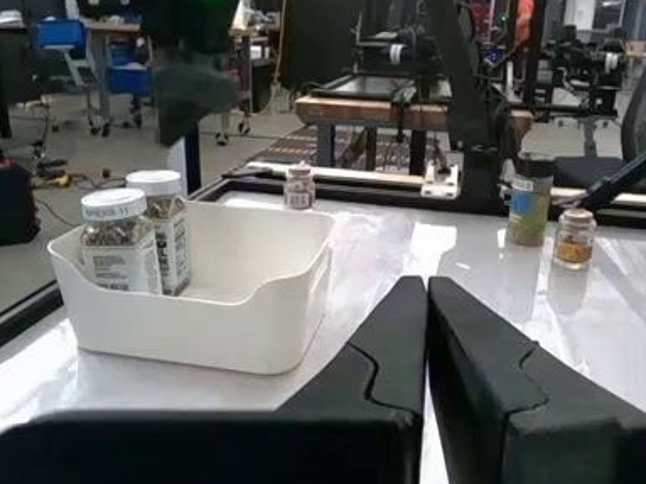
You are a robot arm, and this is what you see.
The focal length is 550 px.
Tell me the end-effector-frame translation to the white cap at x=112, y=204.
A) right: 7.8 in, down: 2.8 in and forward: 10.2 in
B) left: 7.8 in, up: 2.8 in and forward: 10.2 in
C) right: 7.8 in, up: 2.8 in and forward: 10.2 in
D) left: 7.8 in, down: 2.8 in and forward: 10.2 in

D

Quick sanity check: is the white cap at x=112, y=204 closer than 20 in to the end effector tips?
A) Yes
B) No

A

